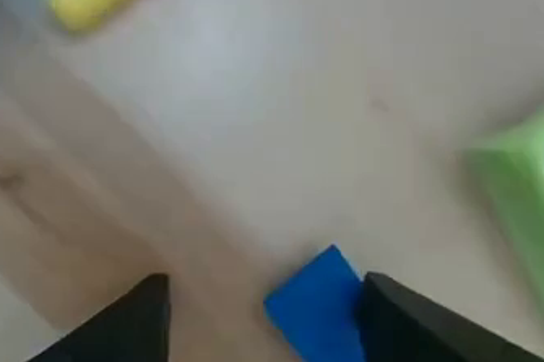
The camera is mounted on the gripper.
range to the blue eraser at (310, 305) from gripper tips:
1.0 centimetres
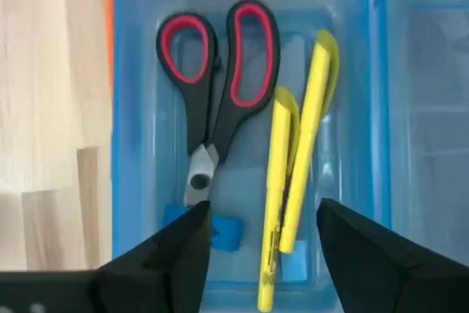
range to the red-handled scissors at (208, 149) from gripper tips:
8.2 centimetres
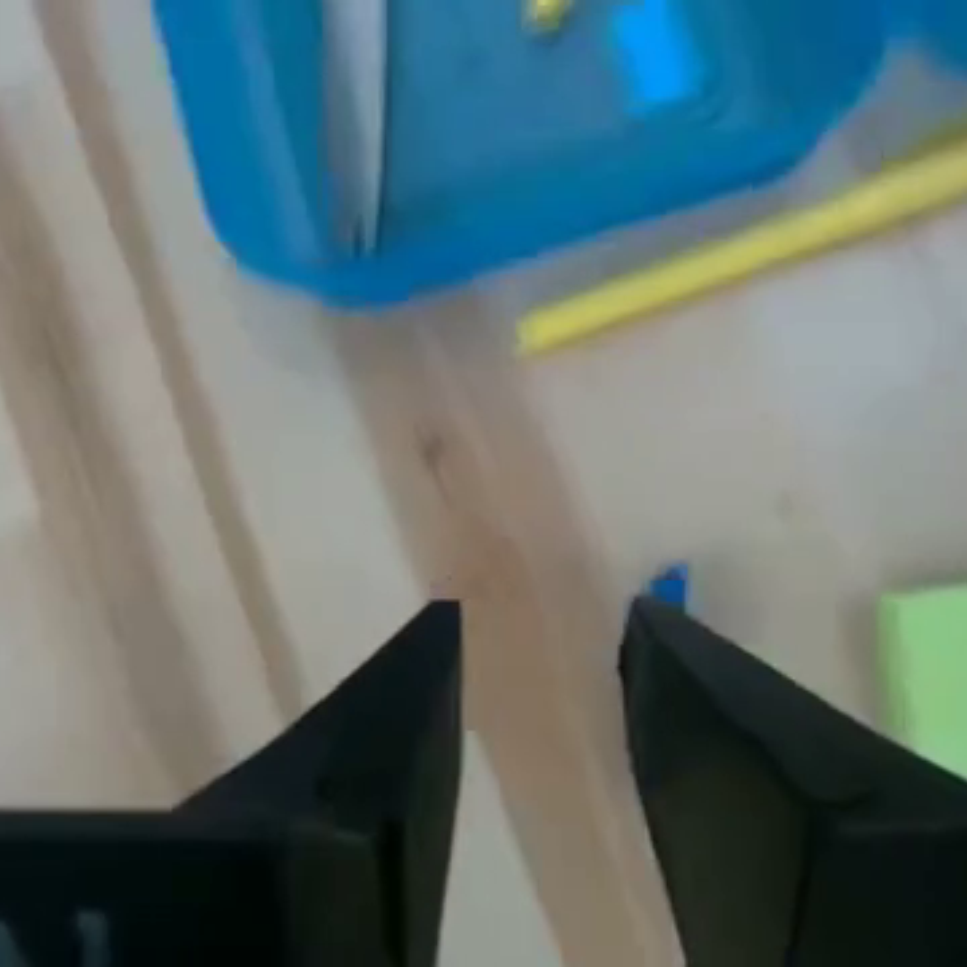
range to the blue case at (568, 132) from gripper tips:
13.6 centimetres
